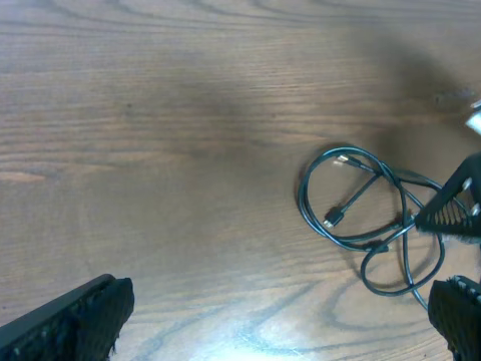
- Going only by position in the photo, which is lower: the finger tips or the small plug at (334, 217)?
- The finger tips
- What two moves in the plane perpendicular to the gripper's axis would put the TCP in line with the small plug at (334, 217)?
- 6.5 cm right, then 15.6 cm down
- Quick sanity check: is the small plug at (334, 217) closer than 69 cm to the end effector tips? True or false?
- True
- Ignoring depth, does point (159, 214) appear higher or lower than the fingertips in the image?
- Higher
